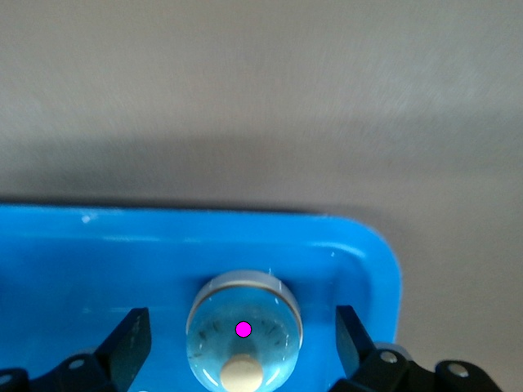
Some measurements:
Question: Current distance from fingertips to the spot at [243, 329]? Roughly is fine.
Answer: 2 cm

